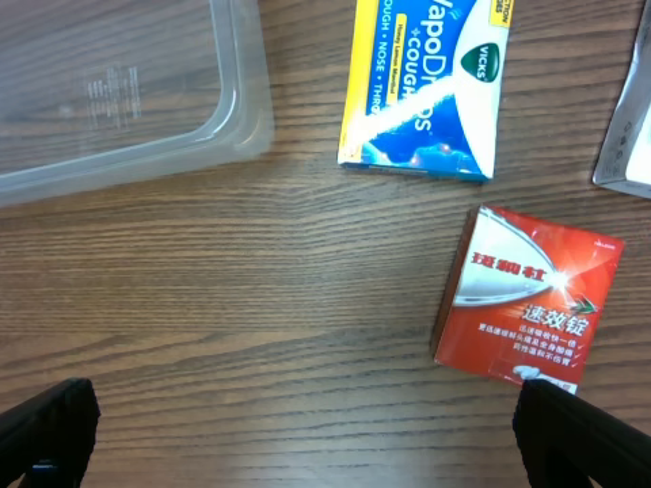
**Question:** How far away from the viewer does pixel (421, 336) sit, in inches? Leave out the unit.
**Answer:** 10.6

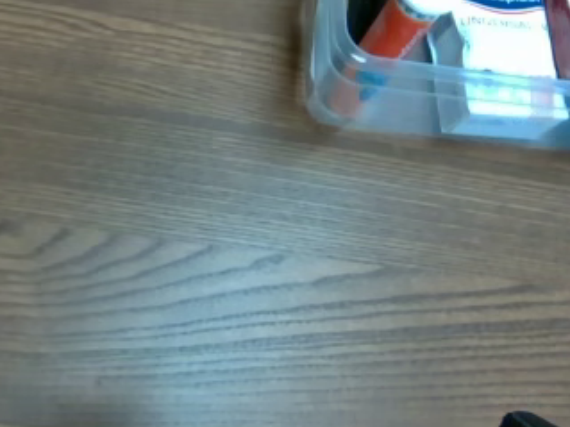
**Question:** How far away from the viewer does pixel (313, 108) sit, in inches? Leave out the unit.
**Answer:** 15.9

